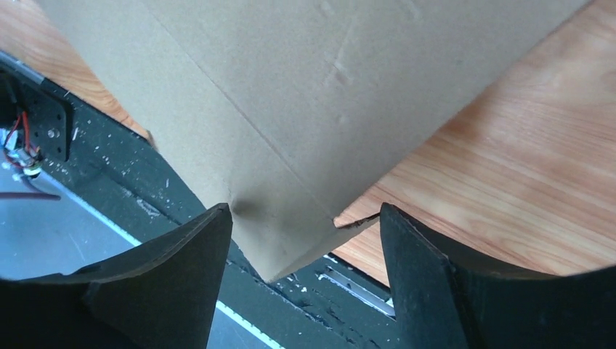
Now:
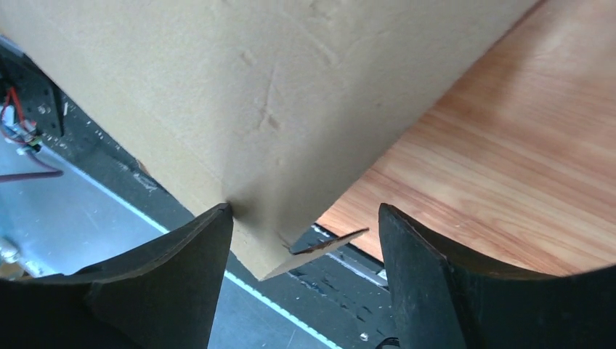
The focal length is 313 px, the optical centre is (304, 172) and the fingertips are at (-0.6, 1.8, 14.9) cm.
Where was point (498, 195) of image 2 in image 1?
[505, 215]
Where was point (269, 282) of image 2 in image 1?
[270, 315]
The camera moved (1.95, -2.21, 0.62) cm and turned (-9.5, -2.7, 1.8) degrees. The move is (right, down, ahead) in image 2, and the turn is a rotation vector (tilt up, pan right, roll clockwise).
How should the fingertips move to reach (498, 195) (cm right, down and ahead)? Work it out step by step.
Match in image 1: (505, 215)
Lens distortion: small
With the camera's turn undone = (505, 215) rotated by (9.5, 2.7, -1.8) degrees = (525, 157)
Shift in y = 157 - 195 = -38 px
Pixels from centre = 157 - 172 = -15 px
Depth = (focal length · move down - pixels from centre · move ahead) / shift = (313 · (-2.21) - (-15) · 0.62) / (-38) = (-691.73 - (-9.3)) / (-38) = -682.43 / (-38) = 18.0 cm
Right of the camera ≈ 11.3 cm
Down from the camera ≈ 1.4 cm
Offset = (right, down, depth) - fingertips = (11.3, 1.4, 18.0) - (-0.6, 1.8, 14.9) = (11.9, -0.4, 3.1) cm
Between the fingers? no
